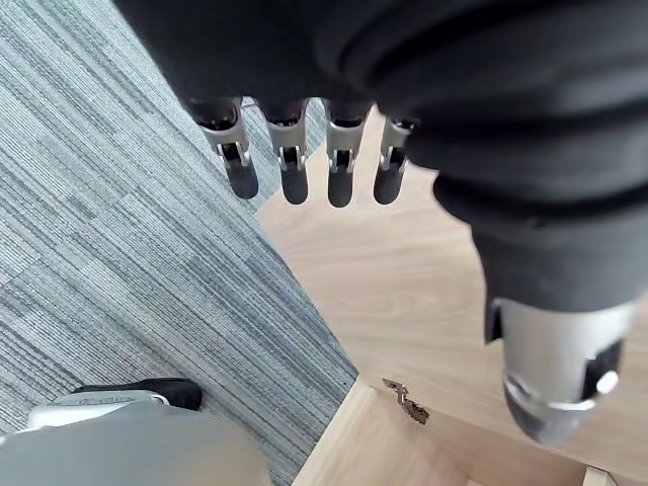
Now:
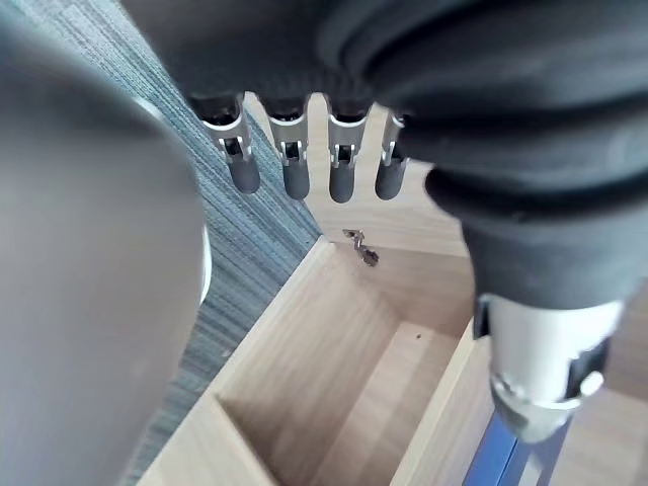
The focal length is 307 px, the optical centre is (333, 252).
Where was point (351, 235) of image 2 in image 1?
[393, 386]
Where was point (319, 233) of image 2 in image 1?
[356, 372]
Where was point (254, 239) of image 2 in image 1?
[286, 387]
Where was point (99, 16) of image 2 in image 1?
[150, 200]
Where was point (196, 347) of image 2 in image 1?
out of view
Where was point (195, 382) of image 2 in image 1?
out of view
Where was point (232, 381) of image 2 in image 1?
out of view
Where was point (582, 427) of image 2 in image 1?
out of view
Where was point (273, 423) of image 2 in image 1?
out of view
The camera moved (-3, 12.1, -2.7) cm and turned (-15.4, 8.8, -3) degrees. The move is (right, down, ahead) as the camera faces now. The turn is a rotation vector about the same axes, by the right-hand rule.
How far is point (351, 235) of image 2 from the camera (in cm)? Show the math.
Same point in image 1: (393, 386)
Lens distortion: small
With the camera's turn undone = (393, 386) rotated by (15.4, -8.8, 3) degrees = (338, 296)
Disparity in y = 296 - 235 = 61 px
Pixels from centre = 296 - 252 = 44 px
Depth = (focal length · move down - pixels from centre · move ahead) / disparity = (307 · 12.1 - 44 · (-2.7)) / 61 = (3714.7 - (-118.8)) / 61 = 3833.5 / 61 = 62.8 cm
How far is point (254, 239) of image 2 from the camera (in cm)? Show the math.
Same point in image 1: (286, 387)
Lens distortion: small
With the camera's turn undone = (286, 387) rotated by (15.4, -8.8, 3) degrees = (237, 296)
Disparity in y = 296 - 239 = 57 px
Pixels from centre = 296 - 252 = 44 px
Depth = (focal length · move down - pixels from centre · move ahead) / disparity = (307 · 12.1 - 44 · (-2.7)) / 57 = (3714.7 - (-118.8)) / 57 = 3833.5 / 57 = 67.3 cm
